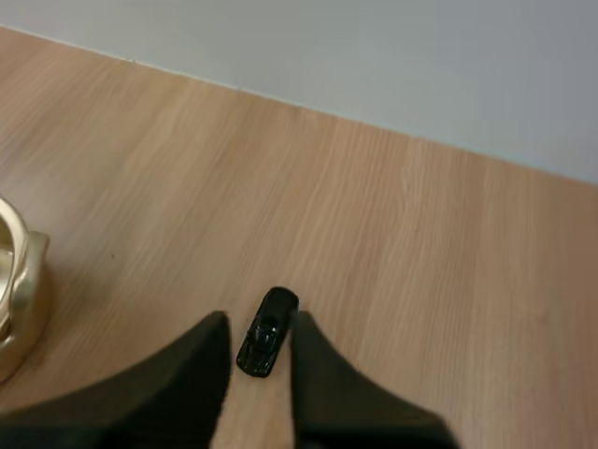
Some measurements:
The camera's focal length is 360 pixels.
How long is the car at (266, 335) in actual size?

About 2.6 inches

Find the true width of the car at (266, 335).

About 1.1 inches

